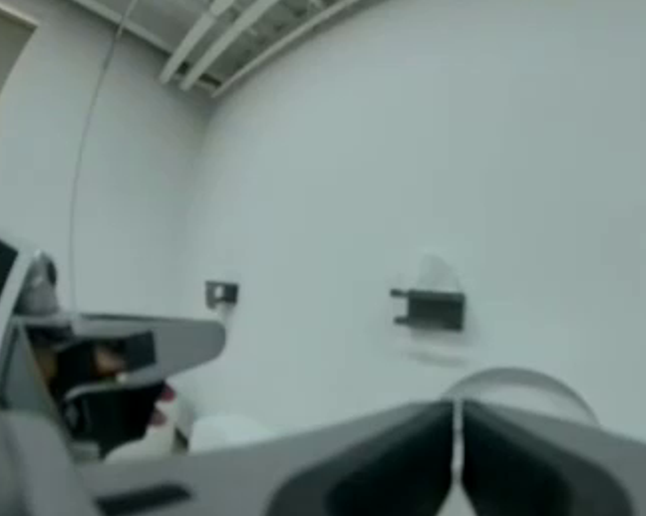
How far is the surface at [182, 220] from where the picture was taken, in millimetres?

Approximately 2581 millimetres.

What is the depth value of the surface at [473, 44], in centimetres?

Approximately 79.6 centimetres.

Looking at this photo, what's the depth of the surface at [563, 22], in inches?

Approximately 22.1 inches.

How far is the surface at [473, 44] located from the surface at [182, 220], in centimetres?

Approximately 243.2 centimetres.

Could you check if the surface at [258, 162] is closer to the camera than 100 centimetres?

No.

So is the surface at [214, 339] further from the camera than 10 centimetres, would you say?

Yes.

